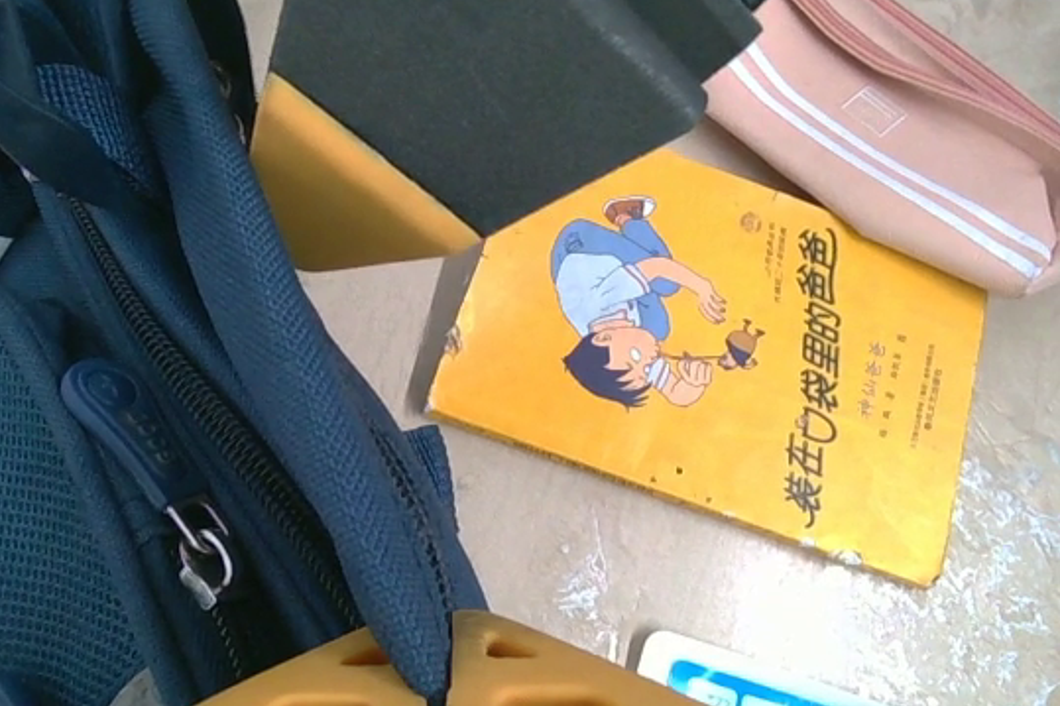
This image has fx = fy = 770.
How long is the yellow book at (683, 331), as best you can tell, in meters? Just the number.
Answer:
0.210
closest to cam between the yellow book at (683, 331) and the bag at (103, 461)?
Answer:
bag
